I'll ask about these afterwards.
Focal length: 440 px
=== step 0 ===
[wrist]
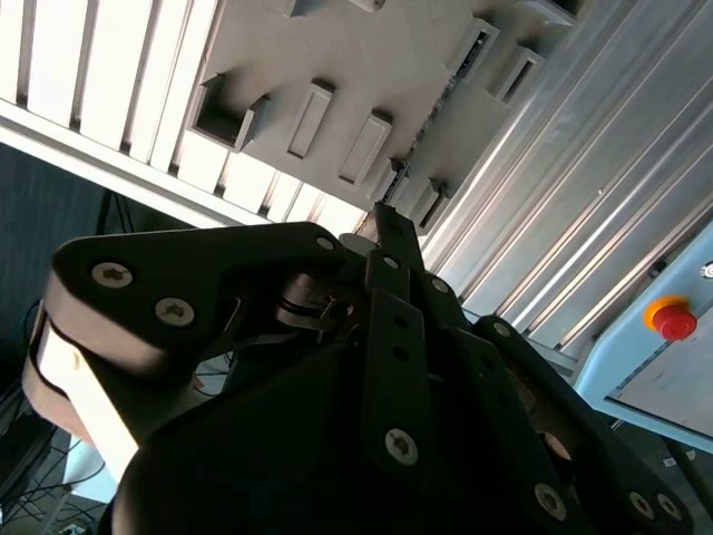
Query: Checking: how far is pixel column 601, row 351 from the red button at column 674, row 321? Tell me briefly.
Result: 0.066 m
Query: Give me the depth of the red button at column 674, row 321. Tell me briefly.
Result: Estimated at 0.354 m.
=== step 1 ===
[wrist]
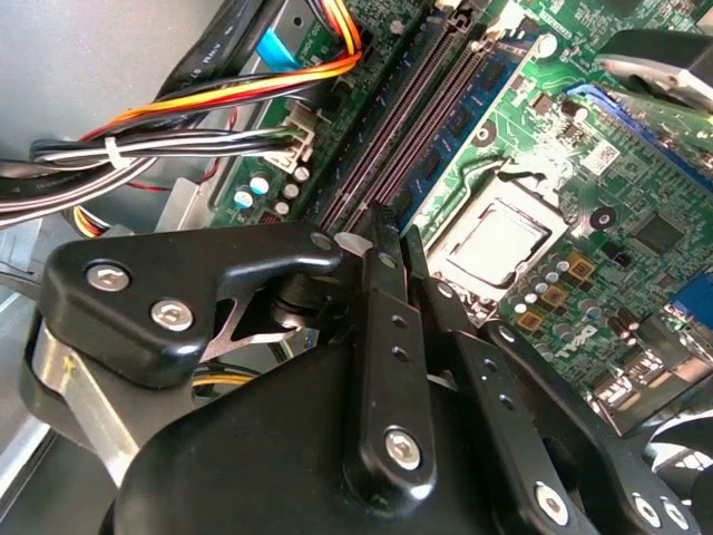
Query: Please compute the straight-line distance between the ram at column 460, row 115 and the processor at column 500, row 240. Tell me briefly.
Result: About 0.069 m apart.
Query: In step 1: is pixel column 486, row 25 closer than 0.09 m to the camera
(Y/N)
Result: N.
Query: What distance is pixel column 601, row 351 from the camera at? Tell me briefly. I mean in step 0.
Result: Approximately 0.399 m.
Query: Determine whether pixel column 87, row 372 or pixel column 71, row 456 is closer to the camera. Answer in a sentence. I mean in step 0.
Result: Pixel column 87, row 372 is closest.
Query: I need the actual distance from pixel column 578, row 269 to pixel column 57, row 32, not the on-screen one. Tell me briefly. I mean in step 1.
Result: ~0.250 m
